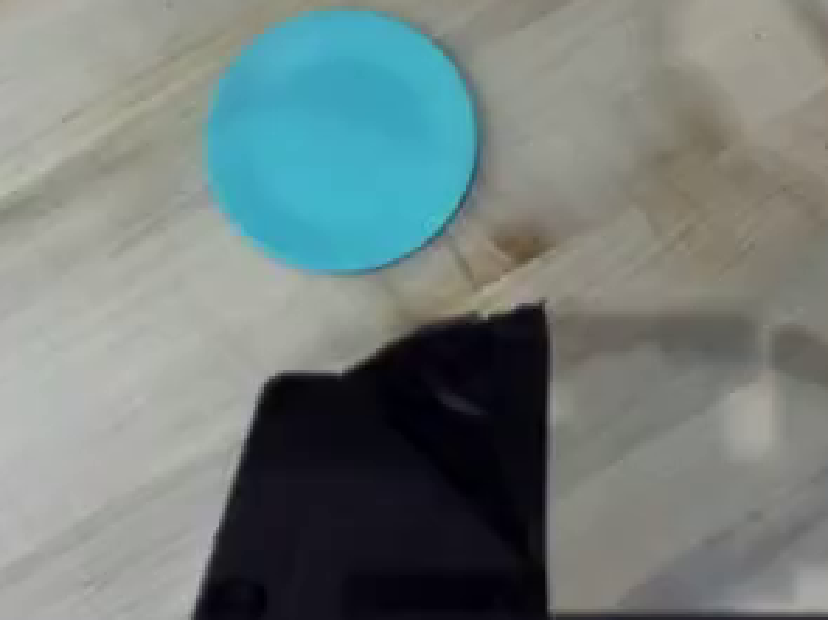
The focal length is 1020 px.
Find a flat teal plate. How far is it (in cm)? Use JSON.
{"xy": [343, 141], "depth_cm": 43.7}
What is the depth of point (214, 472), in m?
0.420
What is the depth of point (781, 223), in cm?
44.3
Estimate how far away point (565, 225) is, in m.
0.439
